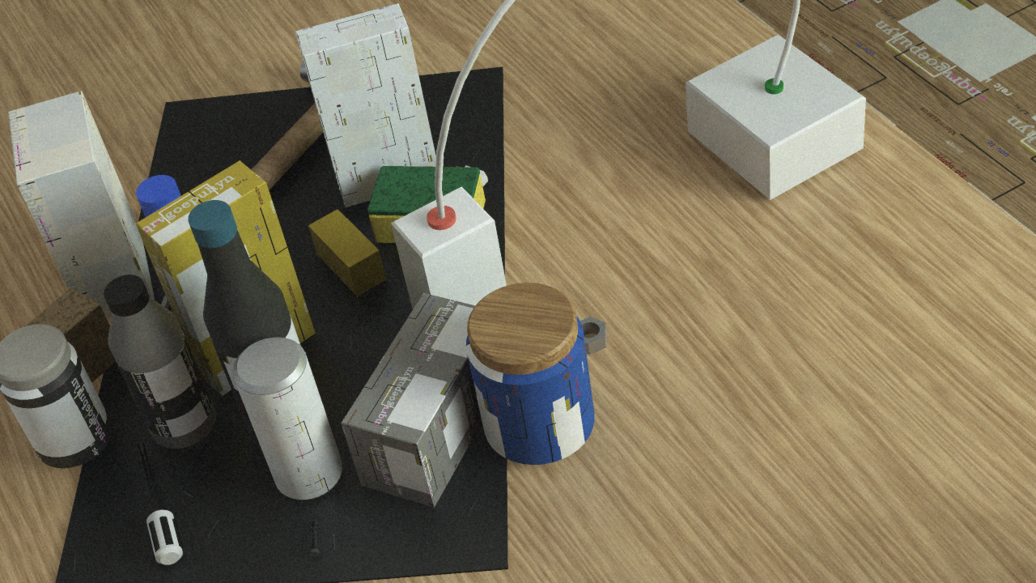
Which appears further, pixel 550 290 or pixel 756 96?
pixel 756 96

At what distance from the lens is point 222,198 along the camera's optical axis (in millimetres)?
1145

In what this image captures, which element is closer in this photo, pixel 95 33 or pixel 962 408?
pixel 962 408

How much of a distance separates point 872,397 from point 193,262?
52.4 cm

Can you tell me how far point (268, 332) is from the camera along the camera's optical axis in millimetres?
1099

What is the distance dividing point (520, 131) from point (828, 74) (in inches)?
11.31

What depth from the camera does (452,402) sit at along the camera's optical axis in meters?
1.124

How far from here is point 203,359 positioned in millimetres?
1215

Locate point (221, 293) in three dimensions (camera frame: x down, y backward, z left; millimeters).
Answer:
(1, -1077, 209)

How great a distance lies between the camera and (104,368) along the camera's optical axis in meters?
1.273

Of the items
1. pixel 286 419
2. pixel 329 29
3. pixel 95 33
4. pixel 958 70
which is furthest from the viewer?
pixel 958 70

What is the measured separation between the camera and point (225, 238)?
1.046 metres

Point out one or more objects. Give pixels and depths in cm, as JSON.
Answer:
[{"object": "box", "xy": [76, 196], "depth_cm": 122.2}, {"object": "can", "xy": [288, 417], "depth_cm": 108.4}]

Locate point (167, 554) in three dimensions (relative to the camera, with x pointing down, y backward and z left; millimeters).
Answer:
(193, -1119, 257)

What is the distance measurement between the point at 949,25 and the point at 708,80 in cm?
128.1

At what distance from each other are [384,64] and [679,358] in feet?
1.149

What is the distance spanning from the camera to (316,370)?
124.8 cm

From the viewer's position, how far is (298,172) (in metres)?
1.421
